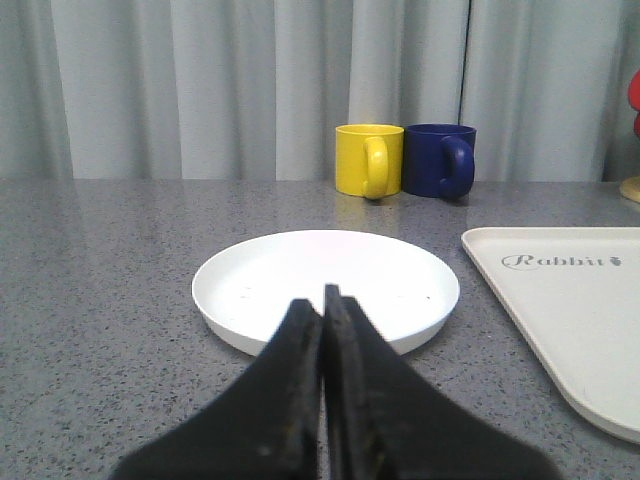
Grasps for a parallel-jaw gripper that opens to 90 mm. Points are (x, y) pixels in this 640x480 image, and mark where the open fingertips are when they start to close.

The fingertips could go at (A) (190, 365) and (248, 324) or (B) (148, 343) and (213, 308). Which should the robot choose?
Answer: A

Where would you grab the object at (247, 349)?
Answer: [[189, 366], [267, 330]]

